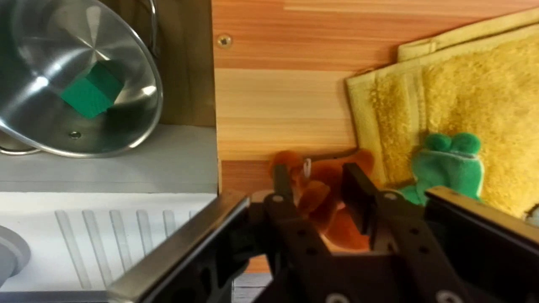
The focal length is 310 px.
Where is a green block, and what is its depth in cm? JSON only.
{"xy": [90, 90], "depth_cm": 23.2}
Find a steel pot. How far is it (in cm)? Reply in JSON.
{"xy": [158, 96], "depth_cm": 21.6}
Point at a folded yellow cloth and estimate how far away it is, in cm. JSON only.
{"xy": [497, 96], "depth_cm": 17.4}
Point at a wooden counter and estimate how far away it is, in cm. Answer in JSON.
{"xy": [286, 96], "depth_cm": 17.9}
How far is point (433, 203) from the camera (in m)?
0.12
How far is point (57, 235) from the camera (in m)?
0.22
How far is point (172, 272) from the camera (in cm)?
8.3
